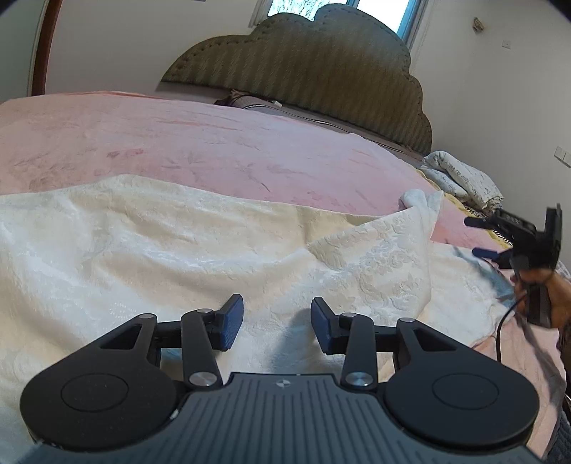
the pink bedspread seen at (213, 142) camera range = 38.9 centimetres
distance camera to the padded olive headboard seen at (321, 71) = 134.5 centimetres
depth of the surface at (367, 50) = 132.4 centimetres
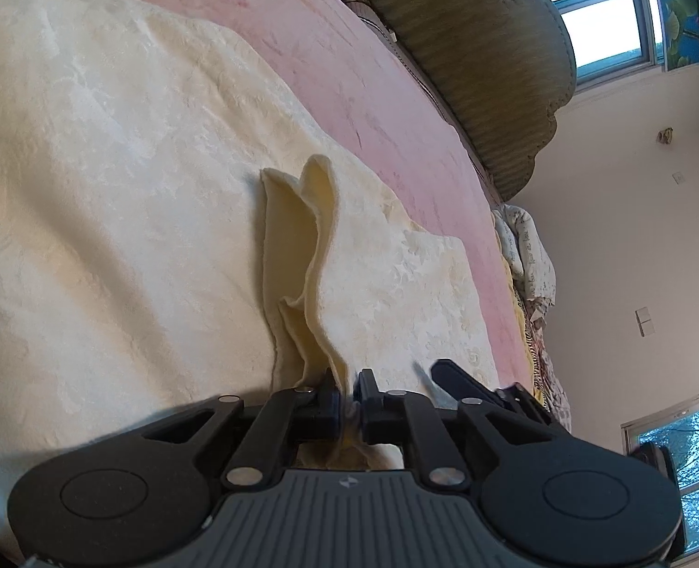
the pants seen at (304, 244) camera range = 13.4 centimetres
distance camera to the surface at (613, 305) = 168.4 centimetres
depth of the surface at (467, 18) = 109.5 centimetres
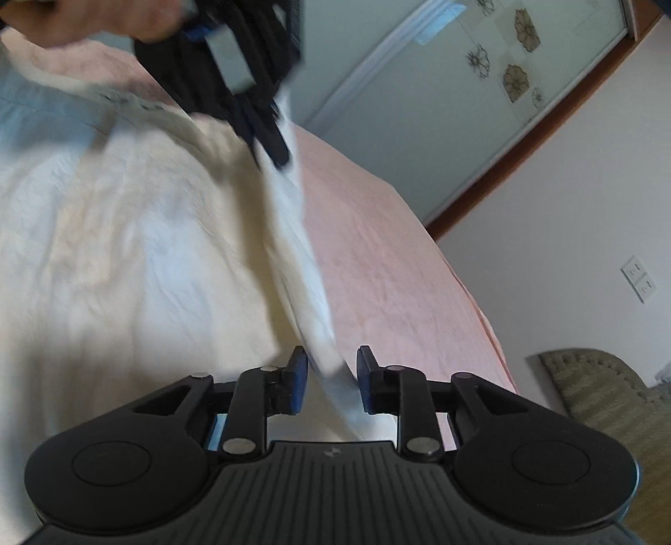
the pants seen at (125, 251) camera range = 12.1 centimetres
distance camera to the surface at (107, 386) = 8.3 centimetres
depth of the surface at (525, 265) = 117.1 centimetres
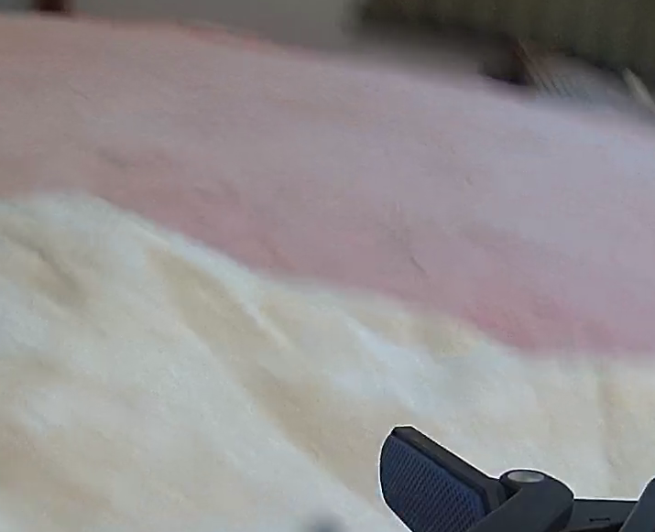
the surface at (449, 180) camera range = 53.7 centimetres
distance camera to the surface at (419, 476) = 12.2 centimetres
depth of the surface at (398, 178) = 52.8 centimetres
